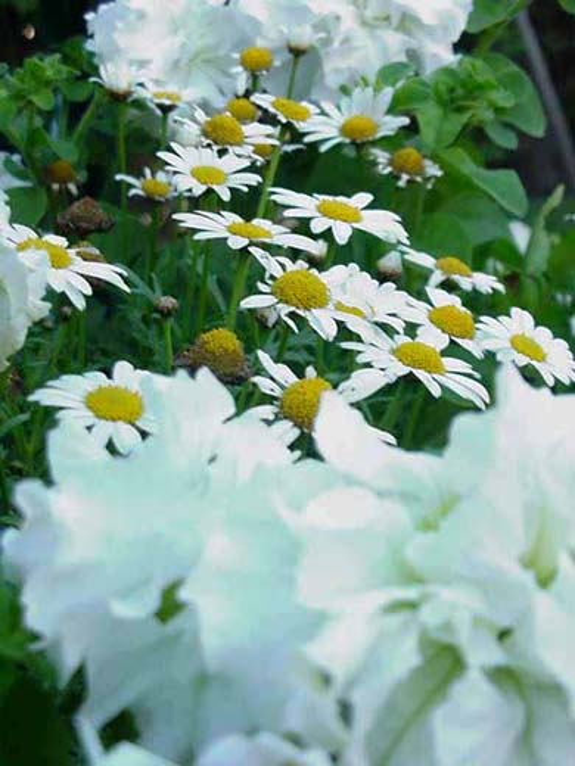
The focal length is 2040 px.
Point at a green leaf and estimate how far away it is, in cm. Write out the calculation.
Pixel: (490, 180)
Edges: (441, 152), (528, 205)
Size in pixels = √((528 − 441)² + (205 − 152)²) = 102 px
Actual size ≈ 3.4 cm
Depth = focal length × actual size ÷ size in pixels = 2040 × 3.4 ÷ 102 = 68.0 cm
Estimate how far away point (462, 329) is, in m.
0.537
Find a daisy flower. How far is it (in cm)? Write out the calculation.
Pixel: (415, 366)
Edges: (342, 345), (485, 389)
Size in pixels = √((485 − 342)² + (389 − 345)²) = 150 px
Actual size ≈ 3.8 cm
Depth = focal length × actual size ÷ size in pixels = 2040 × 3.8 ÷ 150 = 51.7 cm
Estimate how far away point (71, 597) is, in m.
0.361
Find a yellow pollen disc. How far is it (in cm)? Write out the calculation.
Pixel: (115, 404)
Edges: (84, 399), (143, 410)
Size in pixels = √((143 − 84)² + (410 − 399)²) = 60 px
Actual size ≈ 1.4 cm
Depth = focal length × actual size ÷ size in pixels = 2040 × 1.4 ÷ 60 = 47.6 cm
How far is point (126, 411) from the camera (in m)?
0.469
